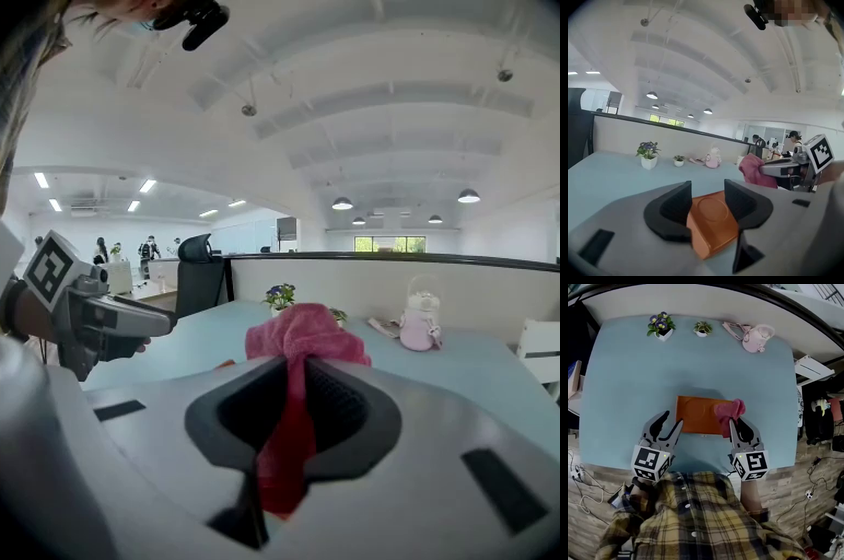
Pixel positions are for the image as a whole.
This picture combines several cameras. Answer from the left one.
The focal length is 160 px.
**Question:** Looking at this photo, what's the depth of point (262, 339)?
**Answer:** 128 millimeters

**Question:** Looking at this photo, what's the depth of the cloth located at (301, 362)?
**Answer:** 101 millimeters

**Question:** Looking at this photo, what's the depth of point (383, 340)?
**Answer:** 426 millimeters

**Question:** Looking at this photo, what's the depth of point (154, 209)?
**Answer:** 4293 millimeters

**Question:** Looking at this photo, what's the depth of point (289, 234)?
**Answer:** 5518 millimeters

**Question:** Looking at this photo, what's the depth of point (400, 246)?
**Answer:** 4711 millimeters

